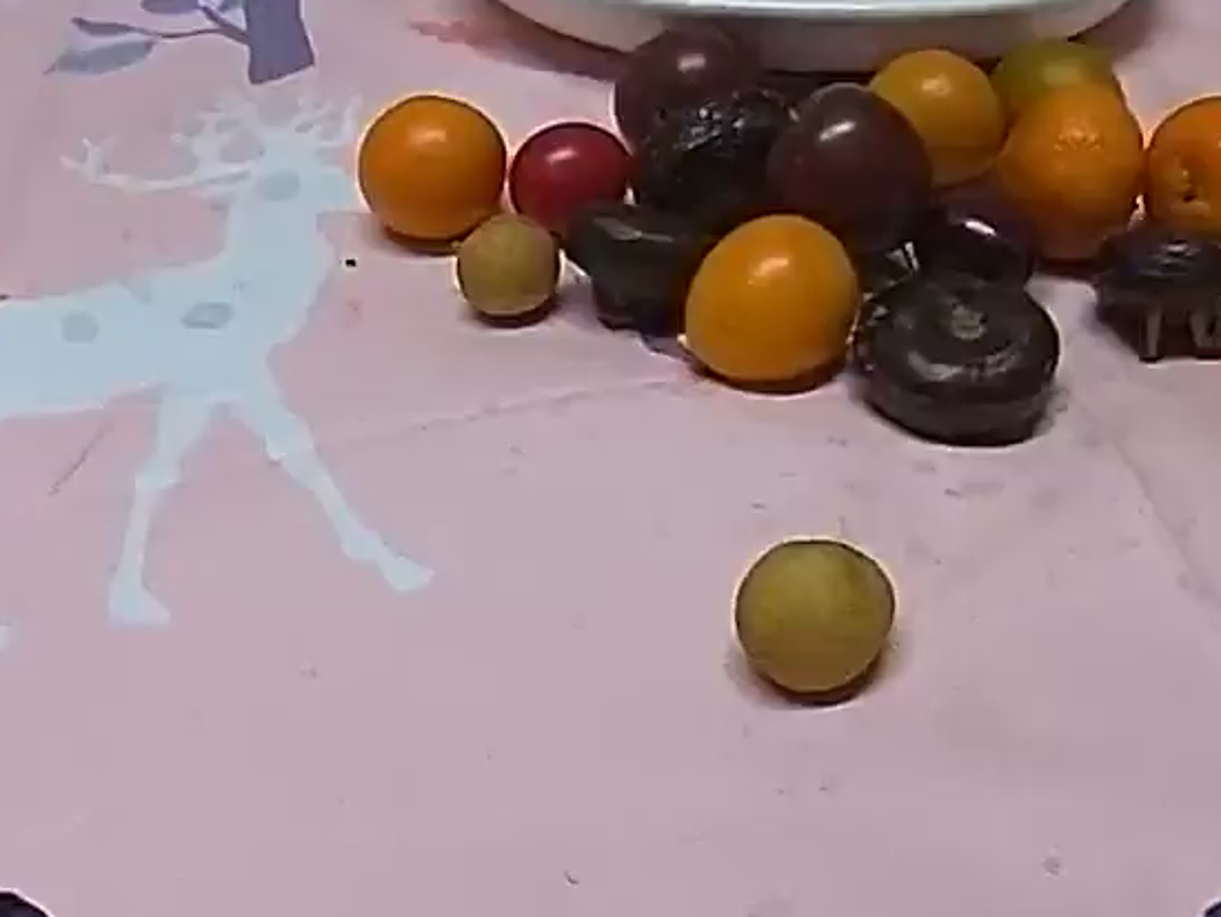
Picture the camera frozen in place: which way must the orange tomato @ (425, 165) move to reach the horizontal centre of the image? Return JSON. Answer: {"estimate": "right"}
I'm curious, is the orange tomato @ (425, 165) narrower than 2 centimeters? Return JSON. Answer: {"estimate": false}
